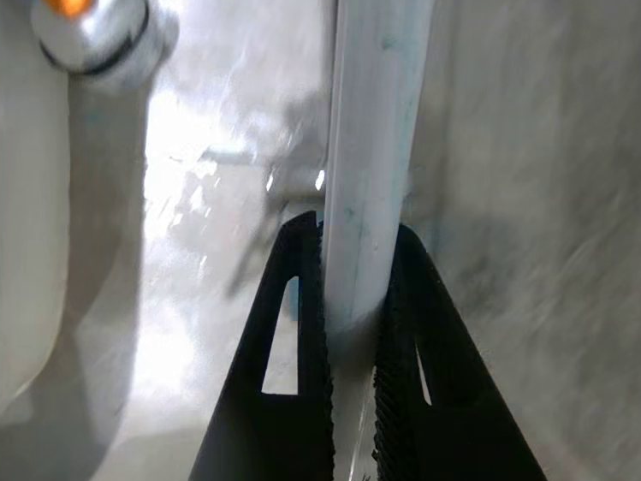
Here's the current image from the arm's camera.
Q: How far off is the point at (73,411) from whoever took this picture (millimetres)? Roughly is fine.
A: approx. 661 mm
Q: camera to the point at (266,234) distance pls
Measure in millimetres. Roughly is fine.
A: approx. 674 mm
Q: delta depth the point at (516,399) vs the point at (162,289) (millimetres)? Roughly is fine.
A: approx. 101 mm
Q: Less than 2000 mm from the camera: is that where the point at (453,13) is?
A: yes
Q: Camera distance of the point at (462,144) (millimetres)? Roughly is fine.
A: approx. 692 mm
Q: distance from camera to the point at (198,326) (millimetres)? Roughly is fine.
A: approx. 674 mm
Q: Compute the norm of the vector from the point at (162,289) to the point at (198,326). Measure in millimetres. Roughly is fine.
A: approx. 65 mm
